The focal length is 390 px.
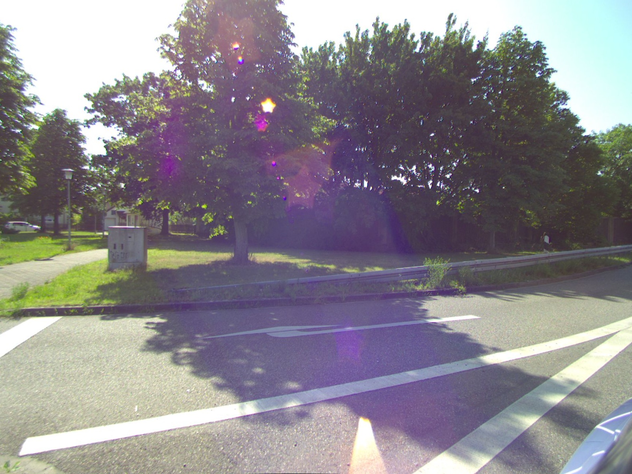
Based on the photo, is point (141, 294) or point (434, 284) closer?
point (141, 294)

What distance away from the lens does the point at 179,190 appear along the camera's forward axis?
11523 mm

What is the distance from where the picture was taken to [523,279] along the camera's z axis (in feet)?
38.4

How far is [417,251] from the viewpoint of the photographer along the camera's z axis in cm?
2232

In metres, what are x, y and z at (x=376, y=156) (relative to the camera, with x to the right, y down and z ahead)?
(3.44, -4.46, 22.71)

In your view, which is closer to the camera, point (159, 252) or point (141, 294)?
point (141, 294)

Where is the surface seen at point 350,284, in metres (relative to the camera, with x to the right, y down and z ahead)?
(0.82, 1.10, 9.55)

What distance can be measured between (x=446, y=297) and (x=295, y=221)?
16.5m

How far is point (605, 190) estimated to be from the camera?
25700mm

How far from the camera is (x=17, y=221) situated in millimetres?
47264

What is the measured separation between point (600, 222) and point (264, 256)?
82.2 feet

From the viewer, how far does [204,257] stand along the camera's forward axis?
15541 mm

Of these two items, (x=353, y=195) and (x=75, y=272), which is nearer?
(x=75, y=272)

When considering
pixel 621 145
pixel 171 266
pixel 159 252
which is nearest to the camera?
pixel 171 266

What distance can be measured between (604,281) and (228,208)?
11.8m

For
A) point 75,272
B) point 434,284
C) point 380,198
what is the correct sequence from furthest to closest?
1. point 380,198
2. point 75,272
3. point 434,284

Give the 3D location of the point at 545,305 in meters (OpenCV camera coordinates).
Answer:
(4.69, 1.35, 8.32)

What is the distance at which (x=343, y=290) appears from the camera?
9.04m

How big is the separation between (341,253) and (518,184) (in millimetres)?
9021

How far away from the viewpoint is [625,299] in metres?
9.20

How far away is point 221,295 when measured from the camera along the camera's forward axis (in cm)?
804

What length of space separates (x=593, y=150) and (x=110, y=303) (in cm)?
2883

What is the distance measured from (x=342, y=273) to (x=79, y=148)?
1388 inches
